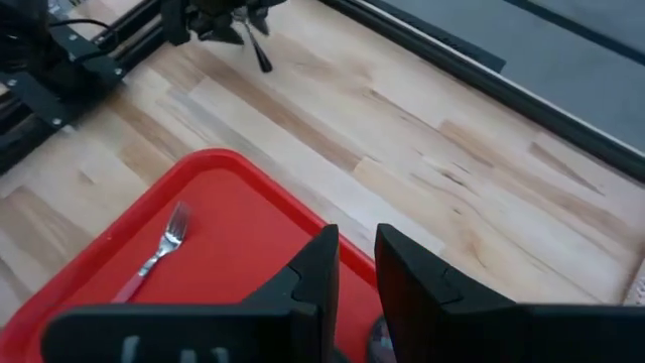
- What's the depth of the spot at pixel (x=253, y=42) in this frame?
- approximately 0.520m
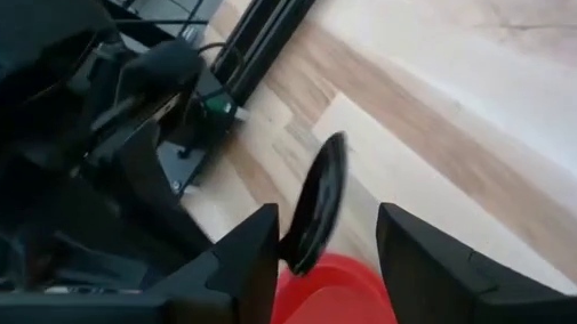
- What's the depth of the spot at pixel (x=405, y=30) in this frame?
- approximately 0.294m
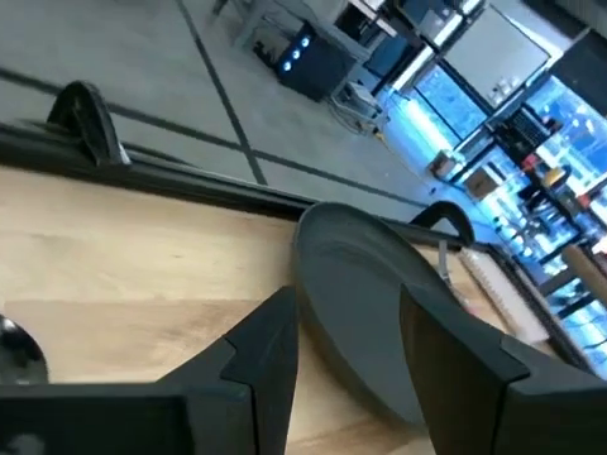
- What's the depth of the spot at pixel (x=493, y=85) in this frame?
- approximately 4.609m
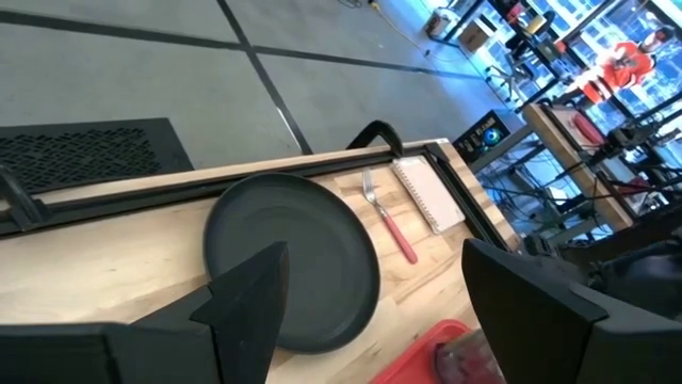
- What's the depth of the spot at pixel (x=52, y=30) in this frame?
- approximately 1.485m
